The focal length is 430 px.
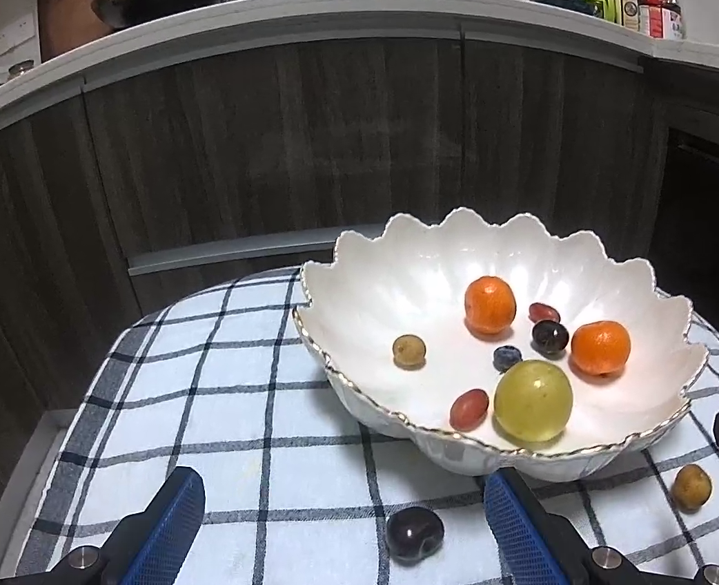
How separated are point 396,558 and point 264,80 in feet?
2.003

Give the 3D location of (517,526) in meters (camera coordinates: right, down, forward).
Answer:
(0.038, 0.053, 0.083)

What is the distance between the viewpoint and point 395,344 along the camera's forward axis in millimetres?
291

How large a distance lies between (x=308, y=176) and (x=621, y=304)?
486mm

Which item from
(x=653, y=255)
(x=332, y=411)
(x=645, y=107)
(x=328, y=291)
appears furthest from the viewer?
(x=653, y=255)

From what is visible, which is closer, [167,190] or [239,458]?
[239,458]

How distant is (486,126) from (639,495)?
58.0cm

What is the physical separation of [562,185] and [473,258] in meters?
0.421

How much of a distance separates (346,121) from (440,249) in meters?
0.327

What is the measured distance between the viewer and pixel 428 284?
0.371 m

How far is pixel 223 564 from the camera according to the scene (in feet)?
0.557

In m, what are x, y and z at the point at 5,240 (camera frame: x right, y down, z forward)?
(-0.673, -0.134, 0.604)

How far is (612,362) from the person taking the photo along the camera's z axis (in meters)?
0.254

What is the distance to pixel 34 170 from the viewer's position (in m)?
0.558

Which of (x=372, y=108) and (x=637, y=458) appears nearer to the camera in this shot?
(x=637, y=458)

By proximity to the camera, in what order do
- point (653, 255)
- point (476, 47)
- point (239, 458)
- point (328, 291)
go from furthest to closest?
point (653, 255)
point (476, 47)
point (328, 291)
point (239, 458)

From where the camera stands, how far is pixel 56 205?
59.7 cm

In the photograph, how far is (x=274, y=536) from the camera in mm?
186

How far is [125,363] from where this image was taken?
0.314 metres

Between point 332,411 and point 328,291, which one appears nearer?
point 332,411

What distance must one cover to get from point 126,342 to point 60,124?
476 millimetres

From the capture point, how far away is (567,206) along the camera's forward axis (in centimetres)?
69.8

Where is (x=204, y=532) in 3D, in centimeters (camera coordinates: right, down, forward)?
(-8.2, 12.4, 18.6)
